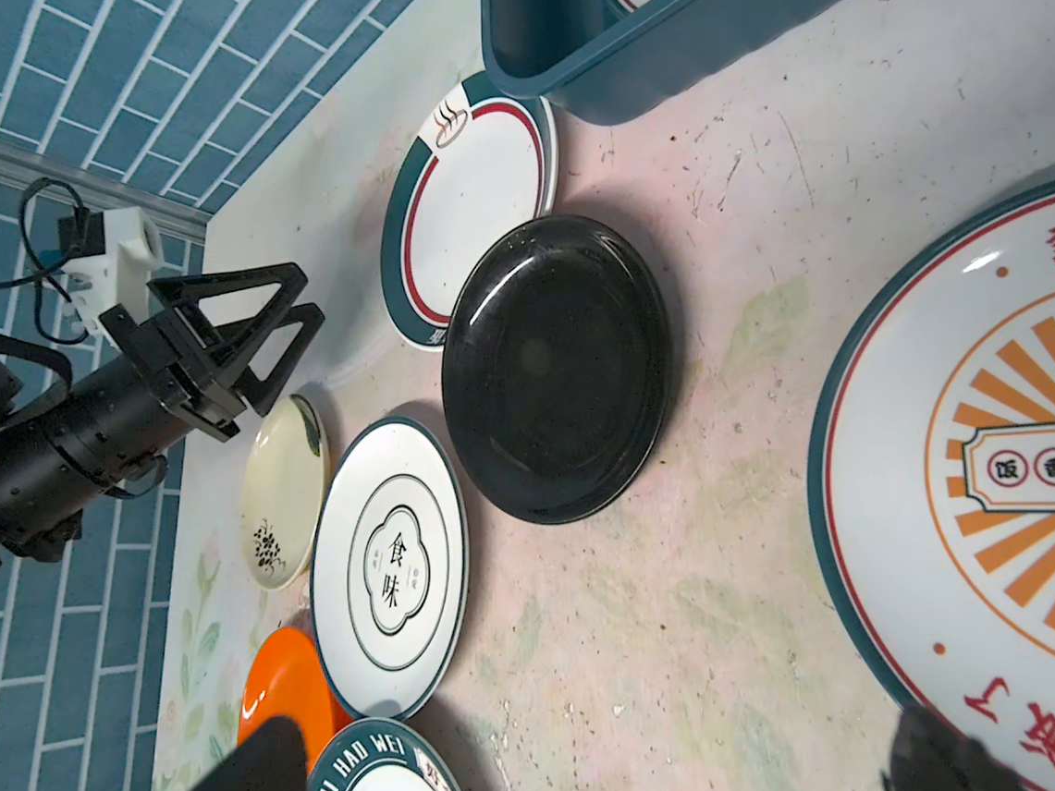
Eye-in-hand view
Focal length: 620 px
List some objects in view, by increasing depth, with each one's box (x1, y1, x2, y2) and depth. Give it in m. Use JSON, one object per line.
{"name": "black round plate", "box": [442, 215, 670, 523], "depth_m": 0.350}
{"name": "white plate", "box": [312, 418, 469, 718], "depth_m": 0.428}
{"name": "white plate", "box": [381, 71, 558, 348], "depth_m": 0.432}
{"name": "orange plate", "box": [239, 627, 350, 772], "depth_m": 0.480}
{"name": "white plate", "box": [240, 396, 330, 589], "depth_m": 0.554}

